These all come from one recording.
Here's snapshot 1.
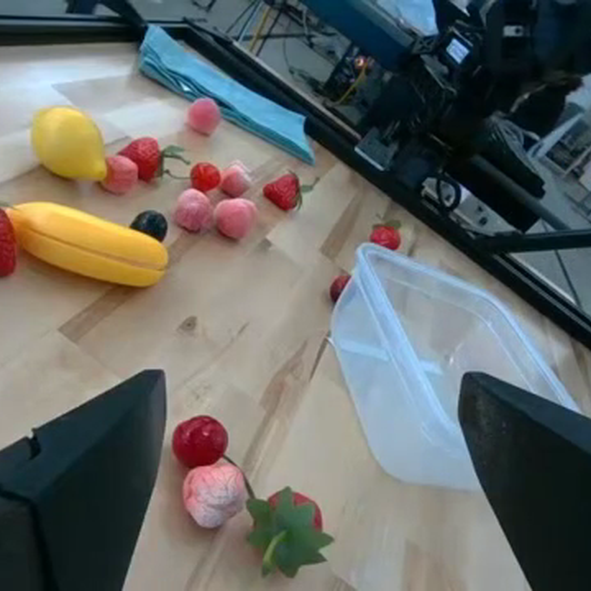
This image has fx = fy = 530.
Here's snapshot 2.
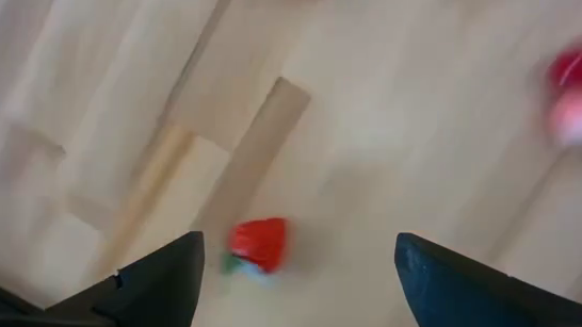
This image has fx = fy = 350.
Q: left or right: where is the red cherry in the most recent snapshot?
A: right
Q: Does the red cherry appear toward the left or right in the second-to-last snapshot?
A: left
